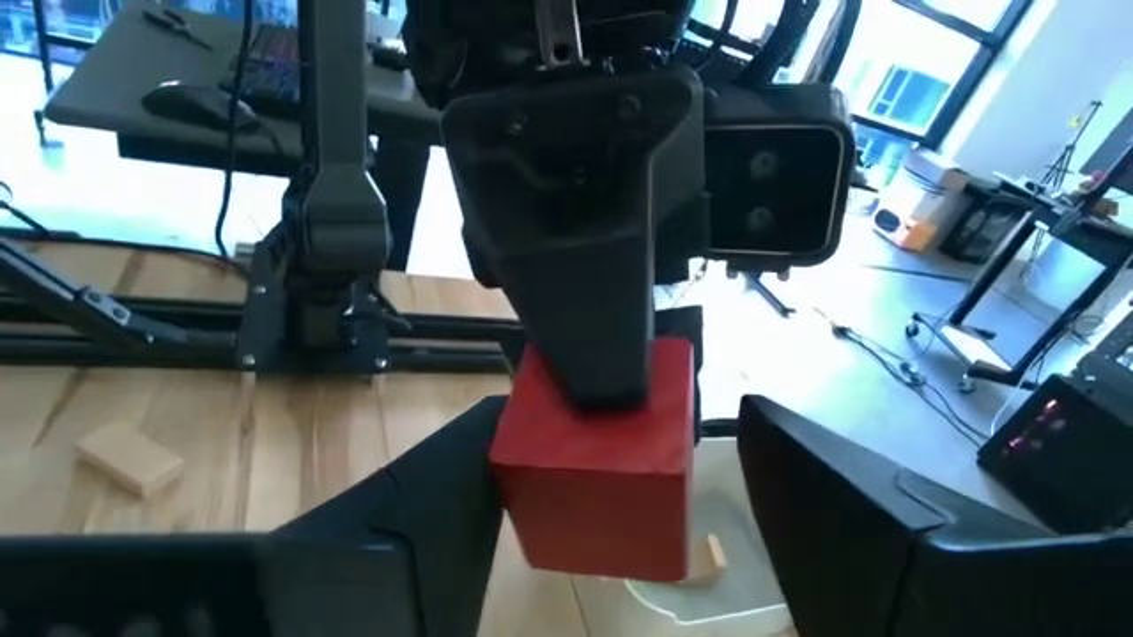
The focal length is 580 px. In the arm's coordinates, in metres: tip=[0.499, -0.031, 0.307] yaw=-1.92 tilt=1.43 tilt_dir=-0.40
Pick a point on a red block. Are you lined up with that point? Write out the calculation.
Red block: pixel (593, 455)
Where the gripper would land if lowered vertically: (633, 418)
Error right in the picture ≈ -0.010 m
Error up in the picture ≈ -0.016 m
Picture right, in the arm's axes = (cos(yaw), sin(yaw)) = (cos(-1.92), sin(-1.92)) = (-0.342, -0.940)
Picture up, in the arm's axes = (-sin(yaw), cos(yaw)) = (0.940, -0.342)
Move = error right × picture right + error up × picture up = -0.010 × (-0.342, -0.940) + (-0.016) × (0.940, -0.342) = (-0.012, 0.015) m
New position = tip + move = (0.499, -0.031) + (-0.012, 0.015) = (0.487, -0.016) m
Length of the move = √((-0.012)² + 0.015²) = 0.019 m
Lined up (within 0.02 m)? 0.019 < 0.02, so yes
